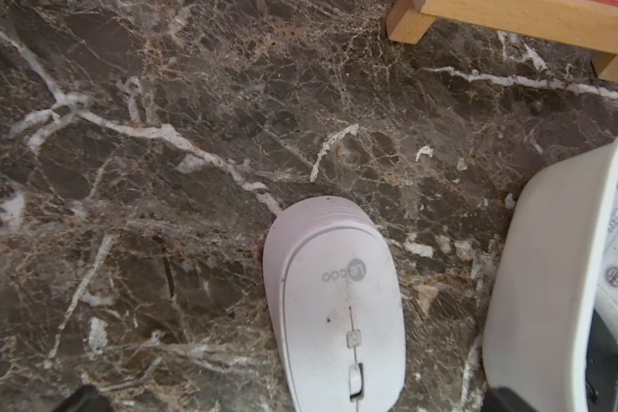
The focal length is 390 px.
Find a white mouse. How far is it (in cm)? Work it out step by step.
Position in the image: (332, 286)
Edge pixels: (273, 326), (401, 302)
Apparent size = √((401 - 273)² + (326 - 302)²) = 130 px
Real size ≈ 5.7 cm
Distance from the camera = focal length · real size / apparent size = 390 · 5.7 / 130 = 17.1 cm
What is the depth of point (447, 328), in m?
0.21
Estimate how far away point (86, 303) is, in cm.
16.4
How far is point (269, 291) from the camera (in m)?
0.17
